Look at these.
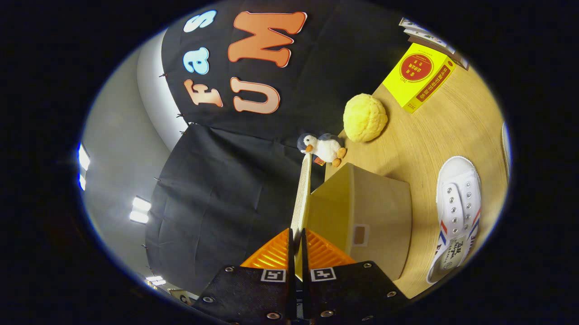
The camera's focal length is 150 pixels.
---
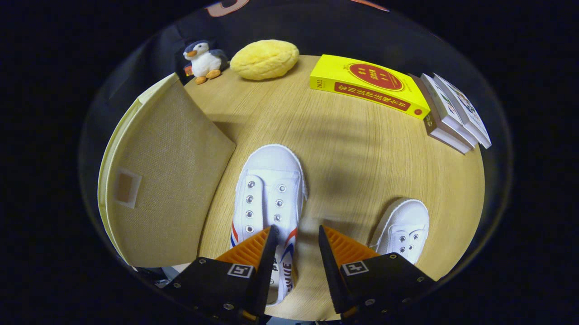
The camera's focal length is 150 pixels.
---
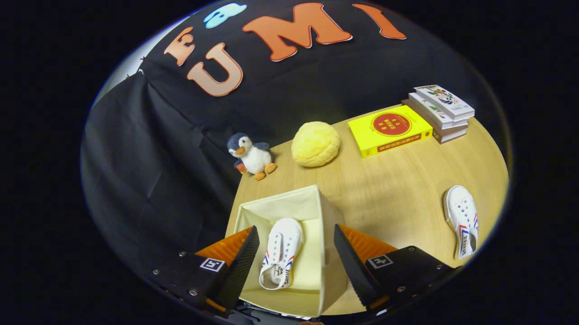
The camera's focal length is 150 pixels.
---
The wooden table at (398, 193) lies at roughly 11.8 in from the camera.
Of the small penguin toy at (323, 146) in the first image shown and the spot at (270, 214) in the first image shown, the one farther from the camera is the spot at (270, 214) in the first image shown.
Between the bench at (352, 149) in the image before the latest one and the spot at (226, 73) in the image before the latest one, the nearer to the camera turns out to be the bench at (352, 149) in the image before the latest one.
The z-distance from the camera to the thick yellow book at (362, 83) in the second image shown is 9.0 in.
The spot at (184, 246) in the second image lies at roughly 6.0 in from the camera.
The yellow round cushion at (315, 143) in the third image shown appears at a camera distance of 16.9 in.
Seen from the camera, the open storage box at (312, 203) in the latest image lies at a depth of 11.1 in.
